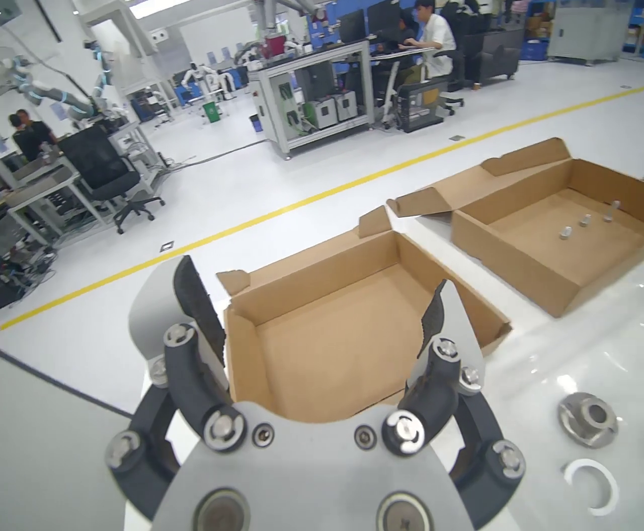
What's the depth to pixel (519, 384)? Answer in a sentence.
Answer:
From the lens, pixel (519, 384) is about 0.9 ft away.
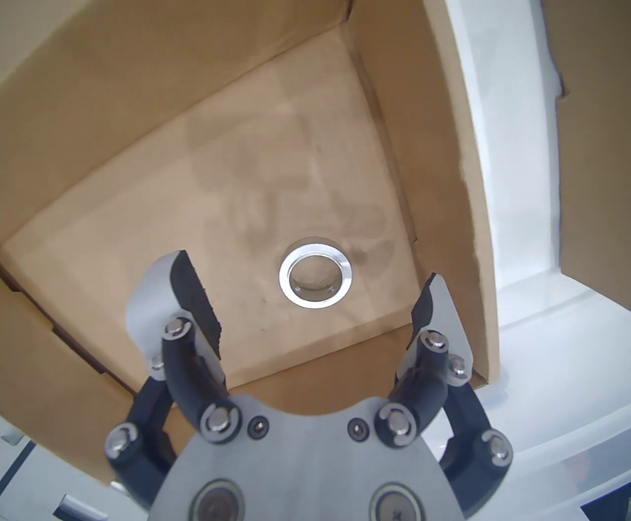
What's the depth to pixel (306, 312)? Answer in a sentence.
Answer:
From the lens, pixel (306, 312) is about 0.6 ft away.
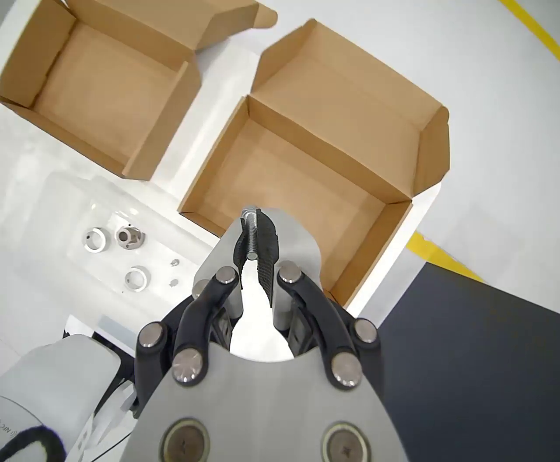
What's the depth to the threaded bolt at (248, 220)? Answer in a sentence.
Answer:
From the lens, the threaded bolt at (248, 220) is about 0.4 ft away.
